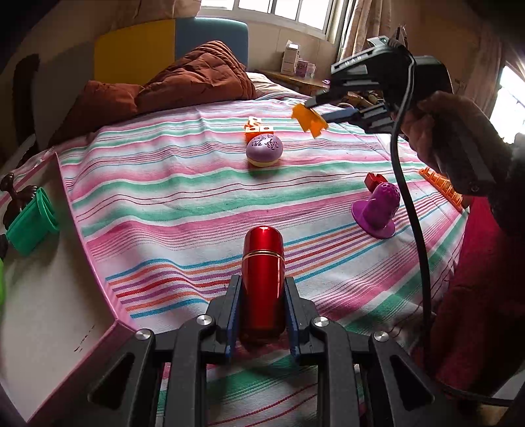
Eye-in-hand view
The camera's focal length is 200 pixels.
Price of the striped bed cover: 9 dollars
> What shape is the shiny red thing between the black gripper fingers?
Roughly a cylinder
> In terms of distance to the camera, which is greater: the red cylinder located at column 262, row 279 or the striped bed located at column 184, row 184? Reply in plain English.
I think the striped bed.
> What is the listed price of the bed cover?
The bed cover is listed at 9 dollars.
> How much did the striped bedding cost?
Can't tell from the photo
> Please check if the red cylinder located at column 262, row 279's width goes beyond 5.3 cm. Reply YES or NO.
NO
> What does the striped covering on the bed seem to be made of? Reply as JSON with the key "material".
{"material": "fabric"}
